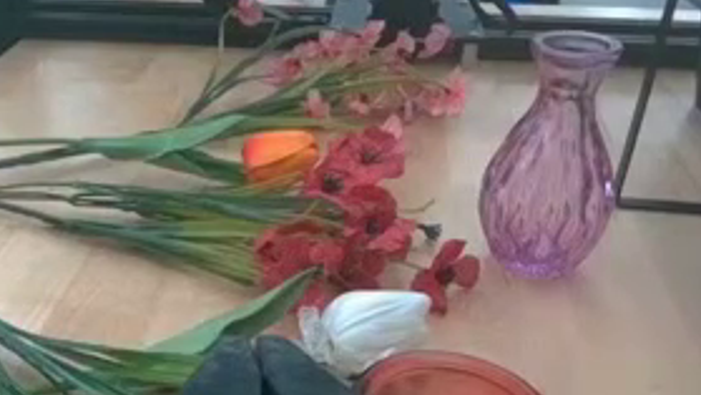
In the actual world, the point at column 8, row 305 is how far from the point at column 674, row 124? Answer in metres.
About 0.465 metres.
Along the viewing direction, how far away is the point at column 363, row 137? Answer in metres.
About 0.421 metres.
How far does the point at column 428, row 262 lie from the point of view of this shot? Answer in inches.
About 16.8 inches.
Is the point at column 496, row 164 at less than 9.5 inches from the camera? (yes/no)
No.
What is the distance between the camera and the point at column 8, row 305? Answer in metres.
About 0.354 metres.
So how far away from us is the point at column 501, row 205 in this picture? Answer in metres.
About 0.418 metres.
